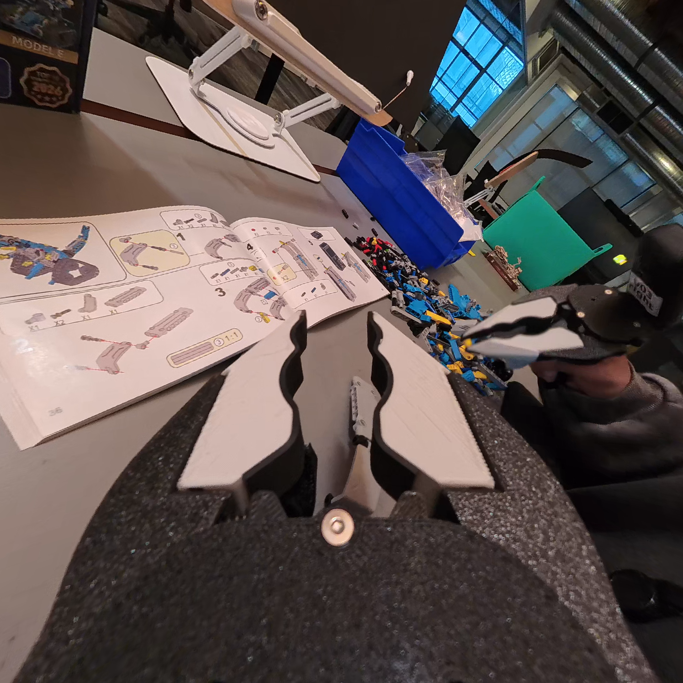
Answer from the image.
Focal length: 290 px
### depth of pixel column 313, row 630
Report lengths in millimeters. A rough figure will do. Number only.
40

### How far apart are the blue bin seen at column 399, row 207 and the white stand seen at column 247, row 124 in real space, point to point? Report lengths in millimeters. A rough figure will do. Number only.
273

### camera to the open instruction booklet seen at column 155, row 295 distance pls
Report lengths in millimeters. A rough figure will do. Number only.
182

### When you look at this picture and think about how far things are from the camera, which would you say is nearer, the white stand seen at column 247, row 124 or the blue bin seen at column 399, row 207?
white stand

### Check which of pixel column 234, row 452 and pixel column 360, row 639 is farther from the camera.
pixel column 234, row 452

